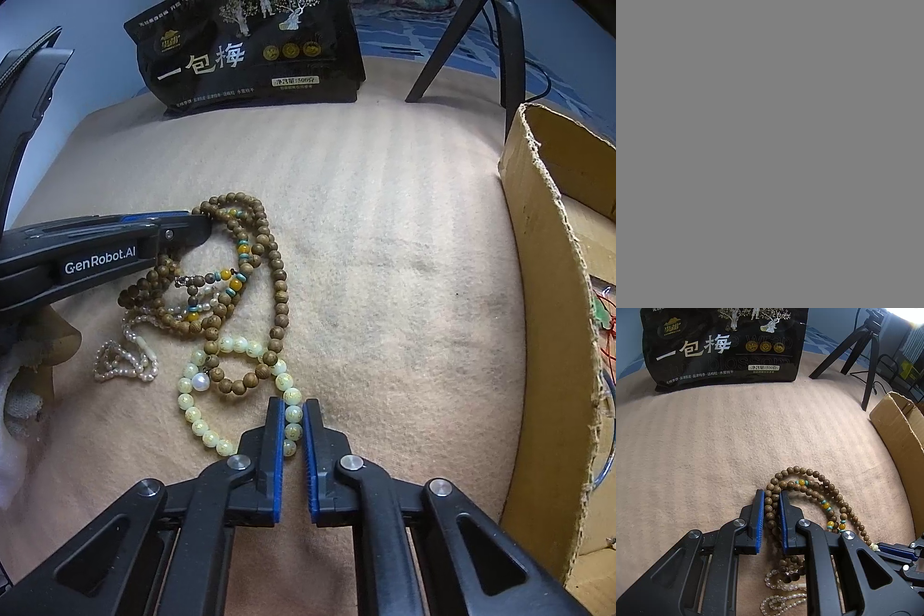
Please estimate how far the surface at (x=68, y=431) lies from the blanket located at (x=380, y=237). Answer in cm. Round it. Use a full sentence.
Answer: distance from the surface at (x=68, y=431) to the blanket located at (x=380, y=237) is roughly 23 centimeters
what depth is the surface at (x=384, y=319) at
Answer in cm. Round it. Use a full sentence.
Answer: The depth of the surface at (x=384, y=319) is 13 centimeters.
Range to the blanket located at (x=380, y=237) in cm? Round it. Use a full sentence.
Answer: In camera coordinates, the blanket located at (x=380, y=237) has a depth of 15 centimeters.
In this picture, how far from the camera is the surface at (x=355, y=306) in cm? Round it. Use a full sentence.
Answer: From the lens, the surface at (x=355, y=306) is about 14 centimeters away.
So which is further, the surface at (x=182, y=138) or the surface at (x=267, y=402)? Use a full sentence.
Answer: In terms of distance to the camera, between the surface at (x=182, y=138) and the surface at (x=267, y=402) the larger belongs to the surface at (x=182, y=138).
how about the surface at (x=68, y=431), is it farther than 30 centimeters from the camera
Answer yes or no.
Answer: no
